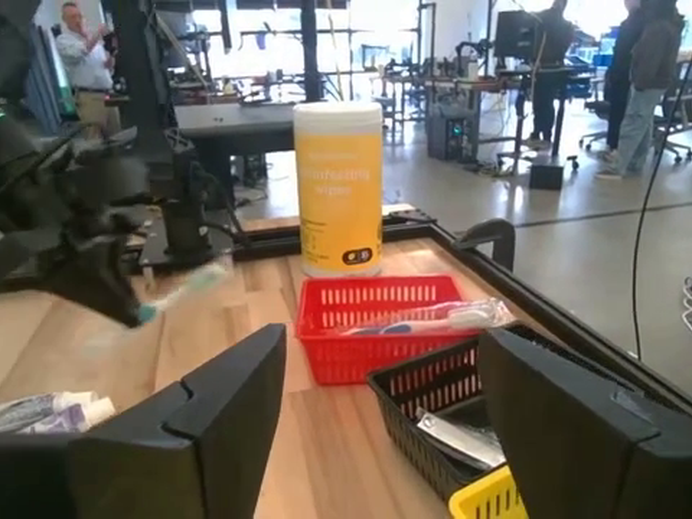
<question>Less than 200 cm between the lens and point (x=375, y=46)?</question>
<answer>No.</answer>
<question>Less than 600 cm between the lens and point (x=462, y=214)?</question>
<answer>Yes.</answer>
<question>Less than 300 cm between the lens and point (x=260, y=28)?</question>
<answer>No.</answer>
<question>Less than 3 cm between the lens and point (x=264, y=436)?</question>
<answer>No.</answer>
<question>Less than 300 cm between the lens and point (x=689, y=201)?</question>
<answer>No.</answer>
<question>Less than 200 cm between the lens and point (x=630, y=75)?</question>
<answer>No.</answer>
